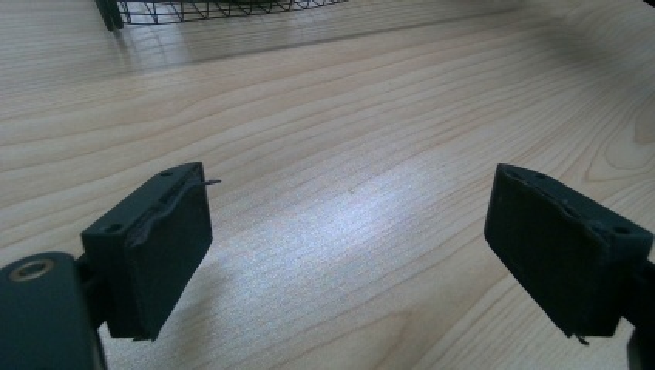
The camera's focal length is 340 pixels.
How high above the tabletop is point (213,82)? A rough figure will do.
0 inches

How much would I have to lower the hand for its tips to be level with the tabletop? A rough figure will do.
1 inch

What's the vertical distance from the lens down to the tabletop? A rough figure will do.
5 inches

